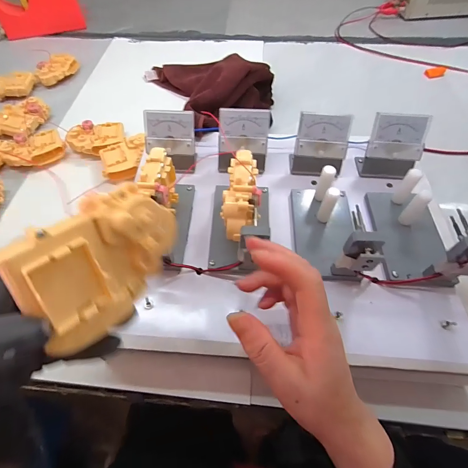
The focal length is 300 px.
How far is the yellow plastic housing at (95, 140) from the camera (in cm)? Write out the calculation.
Edges: (65, 136), (123, 140)
Actual size ≈ 10.4 cm
Apparent size = sqrt((123 - 65)^2 + (140 - 136)^2) = 58 px
Depth = focal length * actual size / apparent size = 300 * 10.4 / 58 = 53.8 cm
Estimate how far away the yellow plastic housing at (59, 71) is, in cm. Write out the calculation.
Edges: (36, 79), (75, 57)
Actual size ≈ 9.8 cm
Apparent size = sqrt((75 - 36)^2 + (79 - 57)^2) = 45 px
Depth = focal length * actual size / apparent size = 300 * 9.8 / 45 = 65.3 cm
